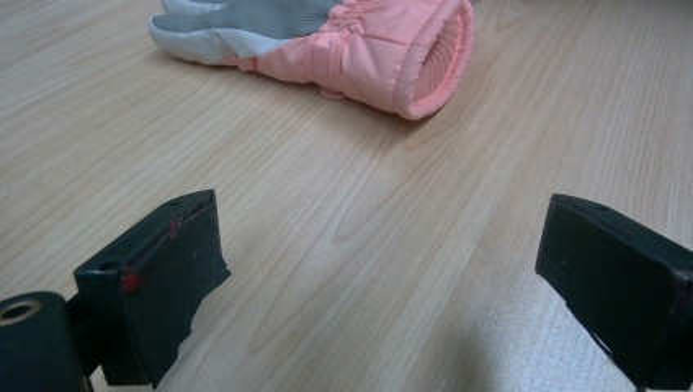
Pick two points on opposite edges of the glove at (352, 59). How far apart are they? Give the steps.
Physical size: about 17.0 cm
Endpoints: (183, 59), (466, 59)
Apparent size = 466 - 183 = 283 px
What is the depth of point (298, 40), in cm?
18.5
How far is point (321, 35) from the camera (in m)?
0.178
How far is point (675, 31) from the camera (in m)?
0.221
